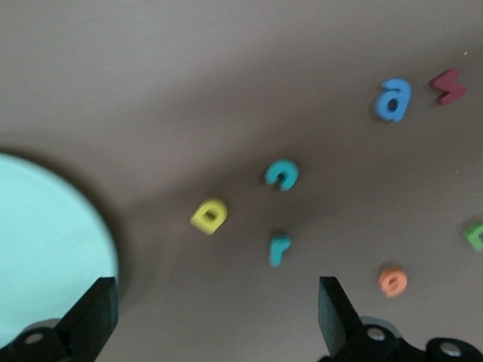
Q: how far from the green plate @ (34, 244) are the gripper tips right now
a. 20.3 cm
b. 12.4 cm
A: a
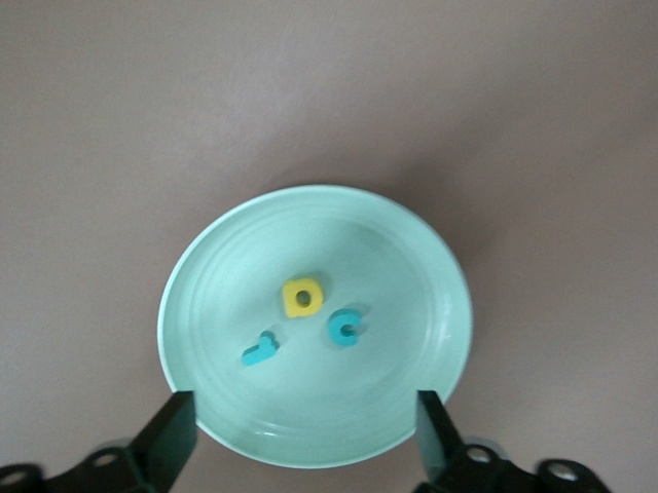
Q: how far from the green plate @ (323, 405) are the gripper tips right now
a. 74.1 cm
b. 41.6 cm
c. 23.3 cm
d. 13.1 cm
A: d
